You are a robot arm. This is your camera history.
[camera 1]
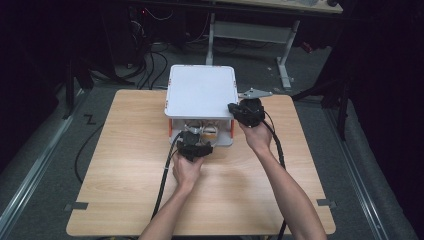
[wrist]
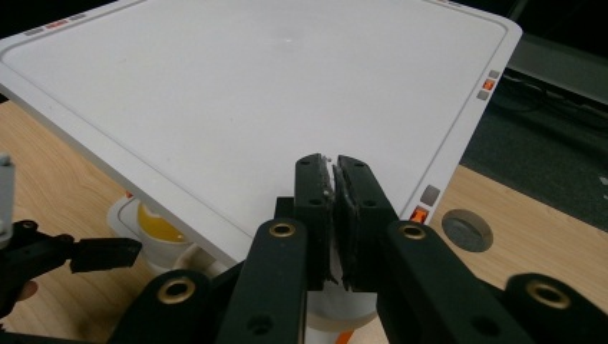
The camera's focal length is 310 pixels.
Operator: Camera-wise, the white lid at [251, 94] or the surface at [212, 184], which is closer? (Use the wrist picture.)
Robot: The surface at [212, 184]
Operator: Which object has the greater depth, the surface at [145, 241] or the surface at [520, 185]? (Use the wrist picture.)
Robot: The surface at [520, 185]
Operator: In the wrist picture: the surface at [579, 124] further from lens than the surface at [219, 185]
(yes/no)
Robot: Yes
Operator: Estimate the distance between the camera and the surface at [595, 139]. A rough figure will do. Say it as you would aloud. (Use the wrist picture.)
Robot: One hundred forty-five centimetres
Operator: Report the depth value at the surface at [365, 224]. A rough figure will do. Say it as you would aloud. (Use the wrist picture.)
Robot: Eight centimetres
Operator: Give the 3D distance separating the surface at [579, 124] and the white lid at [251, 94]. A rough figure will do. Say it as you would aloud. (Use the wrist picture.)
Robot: One hundred ninety-seven centimetres
